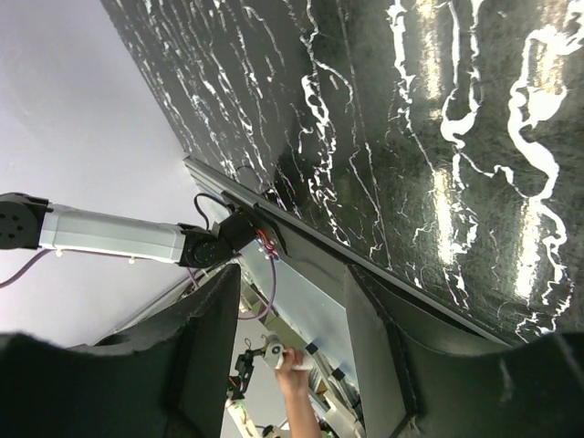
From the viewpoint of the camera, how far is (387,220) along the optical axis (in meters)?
0.320

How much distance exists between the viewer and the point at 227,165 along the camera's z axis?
0.602 metres

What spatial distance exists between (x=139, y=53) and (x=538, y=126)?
0.643 meters

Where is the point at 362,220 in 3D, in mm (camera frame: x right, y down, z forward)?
(66, -3, 355)

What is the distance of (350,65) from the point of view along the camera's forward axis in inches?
9.46

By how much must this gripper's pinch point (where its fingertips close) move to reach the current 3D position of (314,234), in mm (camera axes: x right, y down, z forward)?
(27, -4, 330)

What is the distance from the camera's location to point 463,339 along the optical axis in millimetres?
70

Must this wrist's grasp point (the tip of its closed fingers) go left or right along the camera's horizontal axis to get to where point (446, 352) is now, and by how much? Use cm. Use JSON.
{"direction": "right", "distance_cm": 2.5}

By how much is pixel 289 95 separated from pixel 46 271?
73.0 centimetres

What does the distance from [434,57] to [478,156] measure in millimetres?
61

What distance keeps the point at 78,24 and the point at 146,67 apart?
153mm

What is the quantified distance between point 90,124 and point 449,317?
0.739m

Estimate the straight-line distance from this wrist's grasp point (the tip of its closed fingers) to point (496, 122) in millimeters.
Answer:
132

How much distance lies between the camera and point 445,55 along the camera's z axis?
7.18 inches

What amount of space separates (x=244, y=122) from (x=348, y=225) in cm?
18.3

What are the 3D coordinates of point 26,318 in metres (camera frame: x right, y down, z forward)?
(-0.595, 0.213, 0.782)

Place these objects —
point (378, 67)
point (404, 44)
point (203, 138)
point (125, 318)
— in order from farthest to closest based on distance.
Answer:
point (125, 318) > point (203, 138) > point (378, 67) > point (404, 44)

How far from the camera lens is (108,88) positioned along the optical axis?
0.711 meters

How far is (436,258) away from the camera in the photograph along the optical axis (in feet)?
0.970

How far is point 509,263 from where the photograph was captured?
0.235 metres

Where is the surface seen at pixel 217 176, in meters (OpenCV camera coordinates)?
(-0.153, -0.091, 0.700)

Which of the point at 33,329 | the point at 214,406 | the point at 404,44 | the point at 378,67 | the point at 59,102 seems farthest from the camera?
the point at 33,329

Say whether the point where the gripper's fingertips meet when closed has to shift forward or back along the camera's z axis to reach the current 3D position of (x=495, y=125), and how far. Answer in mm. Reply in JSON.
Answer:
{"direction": "forward", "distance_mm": 35}

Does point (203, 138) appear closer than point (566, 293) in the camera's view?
No

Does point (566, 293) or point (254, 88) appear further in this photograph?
point (254, 88)

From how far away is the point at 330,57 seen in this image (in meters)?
0.250

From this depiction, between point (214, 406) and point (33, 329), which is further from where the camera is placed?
point (33, 329)
